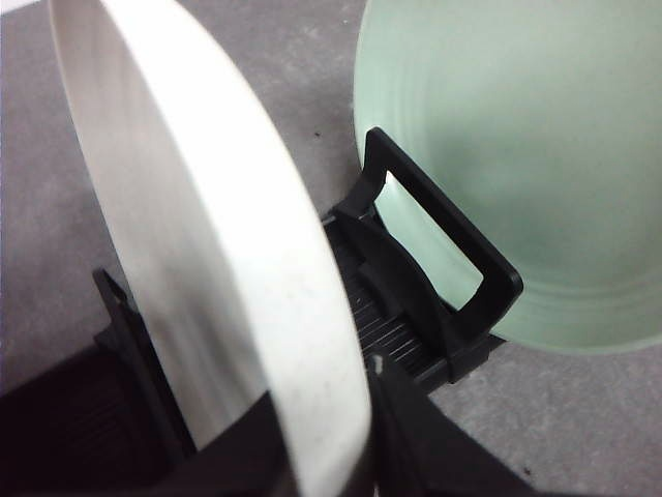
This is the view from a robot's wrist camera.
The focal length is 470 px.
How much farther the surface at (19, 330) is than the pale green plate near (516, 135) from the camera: 4.9 cm.
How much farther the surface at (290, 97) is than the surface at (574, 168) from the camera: 15.2 cm.
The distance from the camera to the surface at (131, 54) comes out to 7.0 cm.
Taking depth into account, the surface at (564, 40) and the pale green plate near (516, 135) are 4.2 cm apart.
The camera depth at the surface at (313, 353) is 7.2 cm.
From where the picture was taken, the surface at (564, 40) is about 19.4 cm away.
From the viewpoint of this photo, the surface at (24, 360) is 25.8 cm away.
